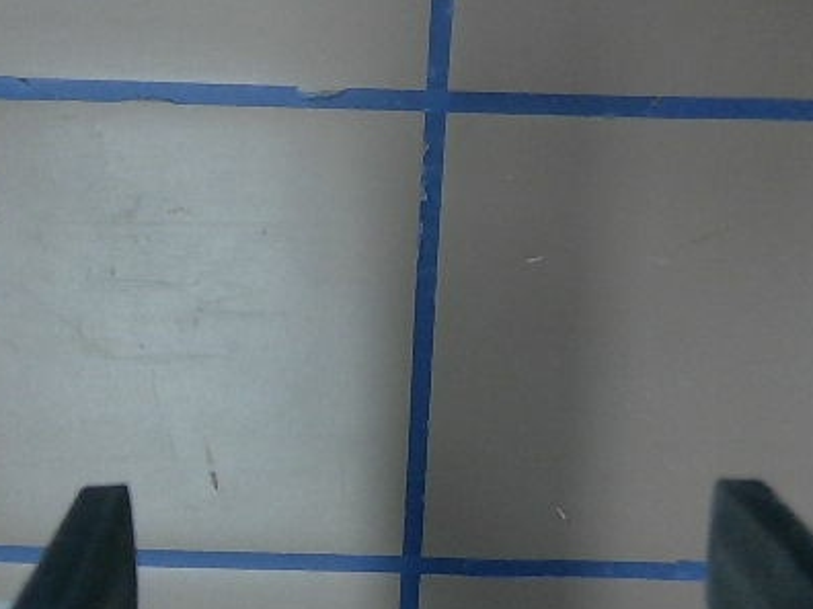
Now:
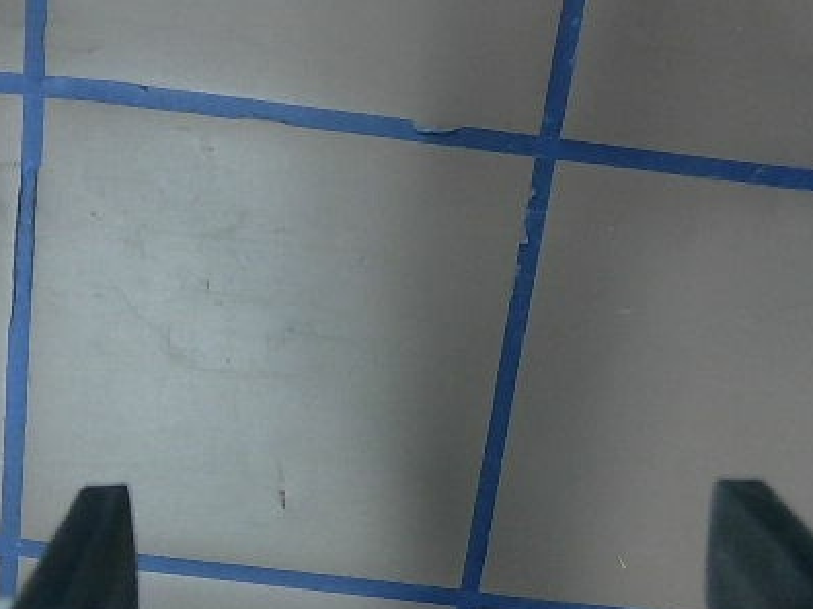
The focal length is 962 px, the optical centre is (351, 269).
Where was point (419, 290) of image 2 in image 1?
[325, 257]
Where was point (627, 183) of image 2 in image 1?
[521, 129]
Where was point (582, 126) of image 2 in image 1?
[468, 75]
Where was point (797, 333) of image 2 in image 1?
[713, 265]
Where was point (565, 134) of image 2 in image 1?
[452, 85]
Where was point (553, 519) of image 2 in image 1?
[487, 477]
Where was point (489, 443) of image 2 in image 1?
[414, 406]
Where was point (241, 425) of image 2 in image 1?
[163, 410]
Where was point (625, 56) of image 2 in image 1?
[503, 0]
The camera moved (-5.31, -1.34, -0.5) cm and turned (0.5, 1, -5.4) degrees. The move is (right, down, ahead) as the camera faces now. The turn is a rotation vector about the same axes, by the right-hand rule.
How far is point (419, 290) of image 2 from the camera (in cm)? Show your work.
Match in image 1: (325, 257)
Lens distortion: small
Without the rotation = (325, 257) rotated by (-0.5, -1, 5.4) degrees = (309, 262)
Shift in x = 309 − 419 = -110 px
Pixels from centre = 309 − 351 = -42 px
Depth = (focal length × move right − pixels from centre × move ahead) / shift = (962 × (-5.31) − (-42) × (-0.5)) / (-110) = (-5108.22 − 21) / (-110) = -5129.22 / (-110) = 46.6 cm
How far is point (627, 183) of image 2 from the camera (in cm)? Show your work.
Match in image 1: (521, 129)
Lens distortion: small
Without the rotation = (521, 129) rotated by (-0.5, -1, 5.4) degrees = (516, 154)
Shift in x = 516 − 627 = -111 px
Pixels from centre = 516 − 351 = 165 px
Depth = (focal length × move right − pixels from centre × move ahead) / shift = (962 × (-5.31) − 165 × (-0.5)) / (-111) = (-5108.22 − (-82.5)) / (-111) = -5025.72 / (-111) = 45.3 cm
